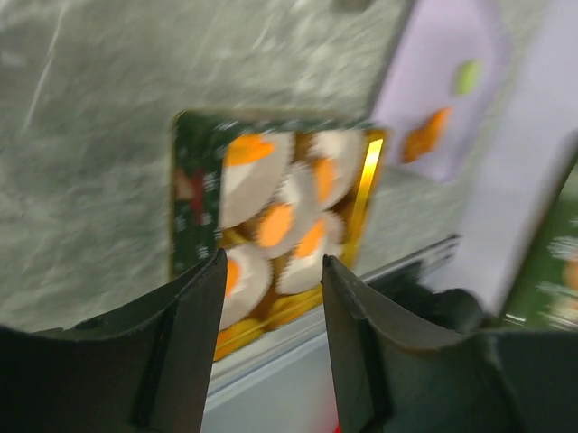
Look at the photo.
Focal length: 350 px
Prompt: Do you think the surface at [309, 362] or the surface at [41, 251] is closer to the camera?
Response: The surface at [41, 251] is closest.

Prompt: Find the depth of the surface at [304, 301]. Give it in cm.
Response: 34.0 centimetres.

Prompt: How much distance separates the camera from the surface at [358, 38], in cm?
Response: It's 30.0 centimetres away.

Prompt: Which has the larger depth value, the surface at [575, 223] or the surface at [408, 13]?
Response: The surface at [408, 13] lies farther out.

